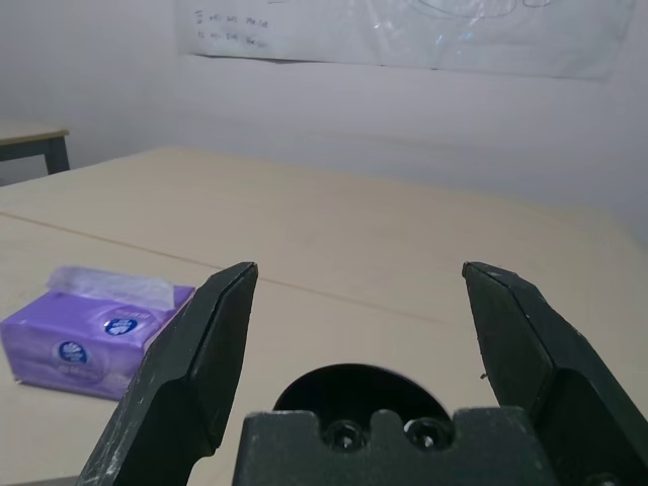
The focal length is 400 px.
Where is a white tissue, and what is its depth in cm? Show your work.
Location: (138, 291)
Opposite edges: (110, 299), (114, 274)
Size in the image = √((114 − 110)² + (299 − 274)²) = 25 px
Physical size ≈ 2.2 cm
Depth = focal length × physical size ÷ size in the image = 400 × 2.2 ÷ 25 = 35.2 cm
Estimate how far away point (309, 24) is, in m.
1.244
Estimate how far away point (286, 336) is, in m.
0.422
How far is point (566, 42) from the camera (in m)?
1.052
